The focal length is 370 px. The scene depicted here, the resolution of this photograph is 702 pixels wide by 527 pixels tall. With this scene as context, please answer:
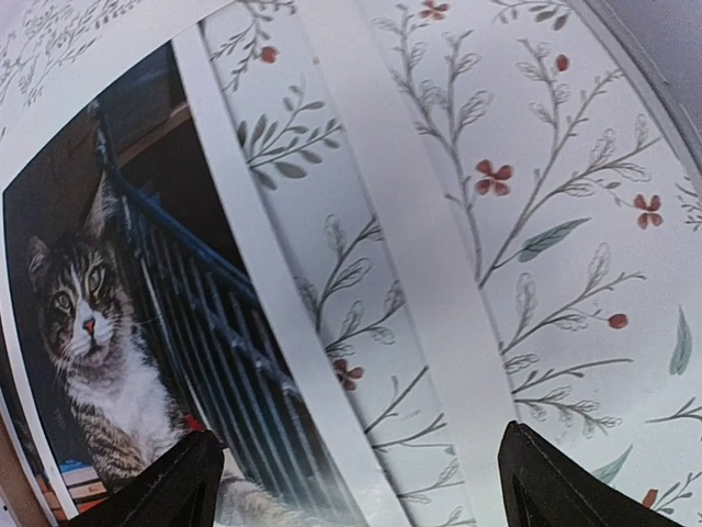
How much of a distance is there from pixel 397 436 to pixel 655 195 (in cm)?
13.2

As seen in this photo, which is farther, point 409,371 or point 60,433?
point 60,433

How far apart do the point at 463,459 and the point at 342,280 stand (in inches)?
3.14

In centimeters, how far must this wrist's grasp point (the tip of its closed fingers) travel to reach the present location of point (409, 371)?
4.0

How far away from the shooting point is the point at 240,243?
5.53 inches

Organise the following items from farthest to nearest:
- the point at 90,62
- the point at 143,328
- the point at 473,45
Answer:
the point at 90,62 > the point at 143,328 > the point at 473,45

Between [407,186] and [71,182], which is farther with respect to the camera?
[71,182]

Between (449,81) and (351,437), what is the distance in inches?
5.36

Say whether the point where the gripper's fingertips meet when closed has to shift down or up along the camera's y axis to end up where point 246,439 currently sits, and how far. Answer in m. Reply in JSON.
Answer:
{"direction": "down", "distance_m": 0.021}

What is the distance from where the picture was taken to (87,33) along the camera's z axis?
0.180 metres

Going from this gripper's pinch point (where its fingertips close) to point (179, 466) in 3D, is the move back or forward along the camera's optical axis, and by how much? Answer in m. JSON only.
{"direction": "back", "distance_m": 0.020}

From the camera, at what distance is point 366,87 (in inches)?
5.20

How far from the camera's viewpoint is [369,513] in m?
0.126

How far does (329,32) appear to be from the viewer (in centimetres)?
13.7

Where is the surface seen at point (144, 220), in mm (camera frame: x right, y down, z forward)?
(-96, -19, 153)

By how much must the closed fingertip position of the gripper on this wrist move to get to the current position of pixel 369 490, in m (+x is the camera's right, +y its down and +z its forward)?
(0.005, 0.036, 0.033)

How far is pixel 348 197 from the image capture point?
0.434 ft

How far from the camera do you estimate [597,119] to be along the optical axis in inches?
4.43

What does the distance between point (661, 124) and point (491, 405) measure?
0.128 m

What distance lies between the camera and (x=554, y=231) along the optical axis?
4.57 inches

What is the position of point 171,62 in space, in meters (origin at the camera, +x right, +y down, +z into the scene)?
(-0.092, -0.101, 0.155)

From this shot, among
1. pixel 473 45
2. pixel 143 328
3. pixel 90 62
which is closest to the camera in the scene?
pixel 473 45

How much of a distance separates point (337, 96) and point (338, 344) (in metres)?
0.093

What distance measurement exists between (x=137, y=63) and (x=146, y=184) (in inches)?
3.03

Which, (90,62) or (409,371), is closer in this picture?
(409,371)

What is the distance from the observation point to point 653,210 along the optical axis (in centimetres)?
10.7

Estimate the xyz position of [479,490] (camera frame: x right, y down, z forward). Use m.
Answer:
(0.048, 0.086, 0.118)
